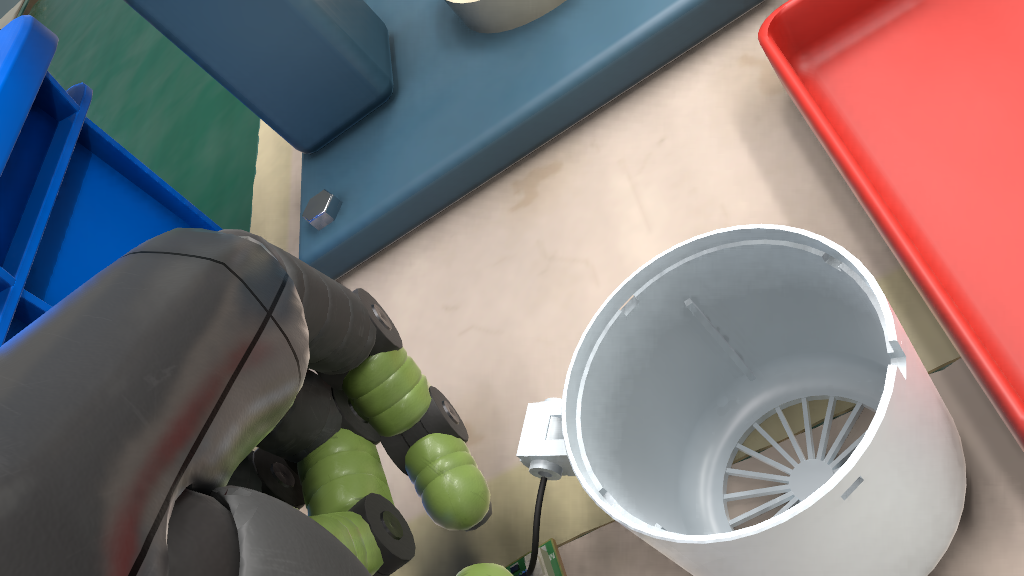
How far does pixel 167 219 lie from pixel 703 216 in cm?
18.4

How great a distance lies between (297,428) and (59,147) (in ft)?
0.484

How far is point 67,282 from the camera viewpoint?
24.9cm

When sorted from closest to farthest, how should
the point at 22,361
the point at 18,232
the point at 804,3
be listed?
1. the point at 22,361
2. the point at 804,3
3. the point at 18,232

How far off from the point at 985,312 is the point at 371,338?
11.6 centimetres

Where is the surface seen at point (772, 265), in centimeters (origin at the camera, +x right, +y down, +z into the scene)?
(4.5, -0.4, 15.1)

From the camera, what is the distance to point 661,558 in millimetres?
176

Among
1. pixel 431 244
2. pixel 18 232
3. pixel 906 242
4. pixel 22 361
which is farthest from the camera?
pixel 431 244

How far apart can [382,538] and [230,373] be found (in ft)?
0.200

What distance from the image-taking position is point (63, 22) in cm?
82.3

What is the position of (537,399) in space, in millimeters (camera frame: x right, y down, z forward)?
(6, 28, 218)

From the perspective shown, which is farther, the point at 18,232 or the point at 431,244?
the point at 431,244

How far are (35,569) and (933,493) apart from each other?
119 millimetres

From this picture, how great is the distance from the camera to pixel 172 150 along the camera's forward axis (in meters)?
0.478

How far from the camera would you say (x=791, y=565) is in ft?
0.413

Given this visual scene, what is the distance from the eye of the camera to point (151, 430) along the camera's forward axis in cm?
9.4

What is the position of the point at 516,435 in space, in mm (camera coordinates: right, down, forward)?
(1, 36, 216)

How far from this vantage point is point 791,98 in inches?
8.48

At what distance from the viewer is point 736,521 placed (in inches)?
6.65

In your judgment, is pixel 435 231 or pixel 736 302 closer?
pixel 736 302

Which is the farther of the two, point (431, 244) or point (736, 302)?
point (431, 244)

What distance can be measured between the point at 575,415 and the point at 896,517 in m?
0.051

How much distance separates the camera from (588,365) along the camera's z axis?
0.505ft
